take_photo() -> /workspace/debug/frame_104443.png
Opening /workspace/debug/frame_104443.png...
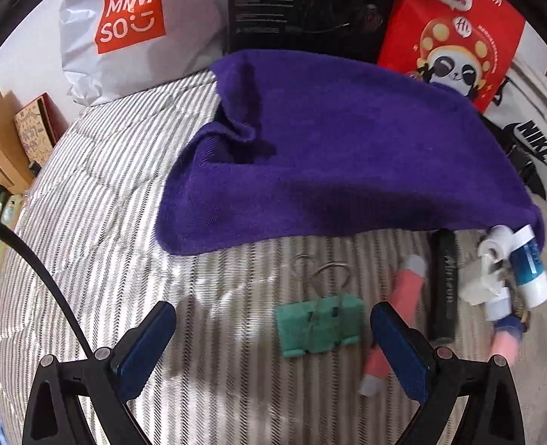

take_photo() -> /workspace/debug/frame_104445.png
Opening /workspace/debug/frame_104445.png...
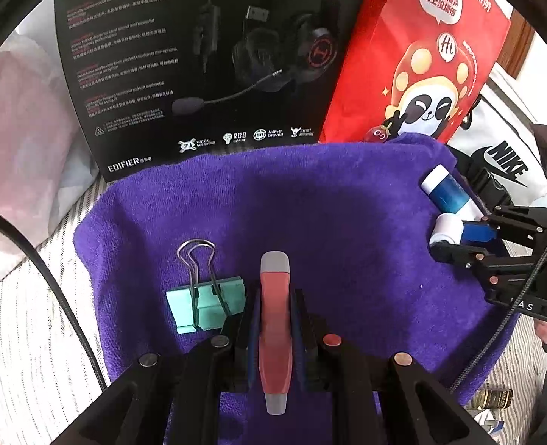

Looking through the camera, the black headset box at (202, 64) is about 123 mm away.
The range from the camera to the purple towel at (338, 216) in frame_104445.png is 170 mm.
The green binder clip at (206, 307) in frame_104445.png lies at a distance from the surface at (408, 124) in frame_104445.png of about 251 mm.
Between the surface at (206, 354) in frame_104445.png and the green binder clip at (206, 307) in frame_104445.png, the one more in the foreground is the surface at (206, 354) in frame_104445.png.
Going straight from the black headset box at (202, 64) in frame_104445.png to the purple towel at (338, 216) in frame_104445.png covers 147 mm.
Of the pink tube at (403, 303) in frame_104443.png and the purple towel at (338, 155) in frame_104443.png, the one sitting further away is the purple towel.
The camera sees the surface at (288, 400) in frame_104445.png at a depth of 99 mm.
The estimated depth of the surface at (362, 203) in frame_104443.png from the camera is 117 mm.
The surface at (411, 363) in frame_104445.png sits 55 mm from the camera.
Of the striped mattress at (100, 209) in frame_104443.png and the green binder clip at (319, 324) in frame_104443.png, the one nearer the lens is the green binder clip.
